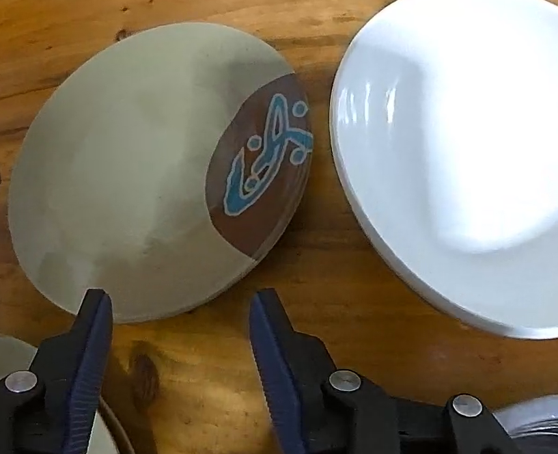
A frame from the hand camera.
does the camera sit more than 2.5 in from the surface at (246, 356)
Answer yes or no.
yes

If I'm looking through this camera, how far away is the surface at (145, 442) in inches?
5.7 in

Distance between the surface at (80, 316) and the surface at (199, 119) please
[inches]
4.5 in

distance from camera to the surface at (199, 119) in inches?
7.1 in

